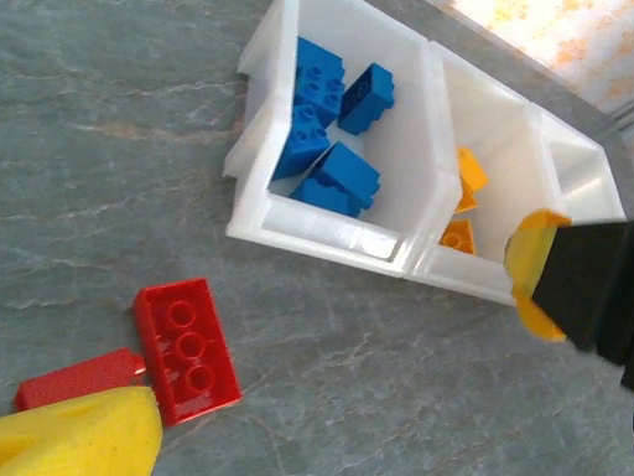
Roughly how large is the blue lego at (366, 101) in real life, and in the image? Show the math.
Actual size ≈ 5.6 cm
Edges: (341, 128), (391, 75)
Apparent size = √((391 - 341)² + (128 - 75)²) = 73 px
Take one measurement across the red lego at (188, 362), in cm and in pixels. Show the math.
Actual size ≈ 6.3 cm
Edges: (166, 285), (204, 413)
Apparent size = √((204 - 166)² + (413 - 285)²) = 134 px
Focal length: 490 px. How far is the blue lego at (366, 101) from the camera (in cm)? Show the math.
Distance from the camera = focal length · actual size / apparent size = 490 · 5.6 / 73 = 37.6 cm
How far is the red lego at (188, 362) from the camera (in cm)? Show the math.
Distance from the camera = focal length · actual size / apparent size = 490 · 6.3 / 134 = 23.0 cm
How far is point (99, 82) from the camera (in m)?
0.281
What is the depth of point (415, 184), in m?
0.323
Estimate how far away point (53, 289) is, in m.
0.224
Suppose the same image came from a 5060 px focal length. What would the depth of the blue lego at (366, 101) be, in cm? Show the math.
Distance from the camera = focal length · actual size / apparent size = 5060 · 5.6 / 73 = 388.2 cm
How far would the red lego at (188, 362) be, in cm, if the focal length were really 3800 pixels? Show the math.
Distance from the camera = focal length · actual size / apparent size = 3800 · 6.3 / 134 = 178.7 cm
